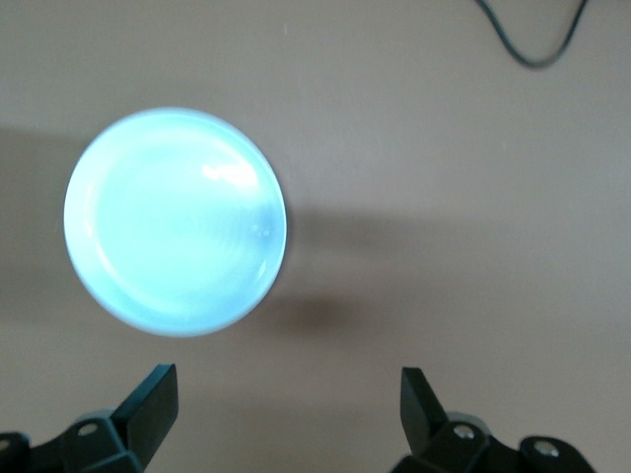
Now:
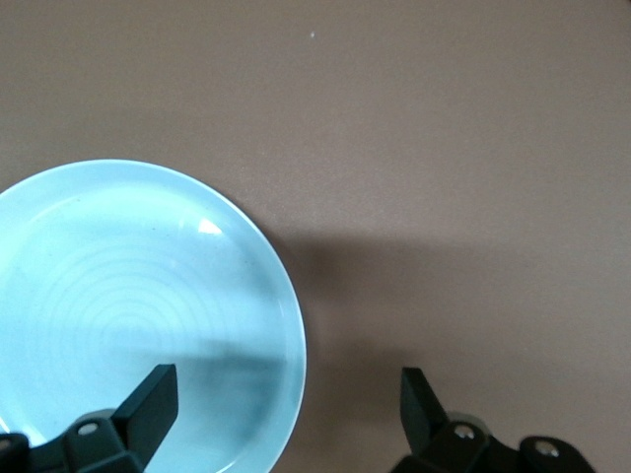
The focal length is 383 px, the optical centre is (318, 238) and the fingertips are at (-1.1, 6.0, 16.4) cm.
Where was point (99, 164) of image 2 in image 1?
[157, 112]
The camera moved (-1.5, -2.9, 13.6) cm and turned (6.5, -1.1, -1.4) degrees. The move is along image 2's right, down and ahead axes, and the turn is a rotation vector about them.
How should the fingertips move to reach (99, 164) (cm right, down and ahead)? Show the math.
In image 1: (157, 112)
Lens distortion: small
Without the rotation = (157, 112) rotated by (-6.5, 1.1, 1.4) degrees = (173, 156)
Shift in x = 173 − 99 = 74 px
Pixels from centre = 173 − 318 = -145 px
Depth = (focal length × move right − pixels from centre × move ahead) ÷ shift = (383 × (-1.5) − (-145) × 13.6) ÷ 74 = (-574.5 − (-1972)) ÷ 74 = 1397.5 ÷ 74 = 18.9 cm
Right of the camera = (x − centre x) × depth ÷ focal length = (99 − 318) × 18.9 ÷ 383 = -10.8 cm
Down from the camera = (y − centre y) × depth ÷ focal length = (164 − 238) × 18.9 ÷ 383 = -3.7 cm
From the fingertips = (right, down, depth) − fingertips = (-10.8, -3.7, 18.9) − (-1.1, 6.0, 16.4) = (-9.7, -9.7, 2.5) cm
Would closing now pinch that exact spot? no
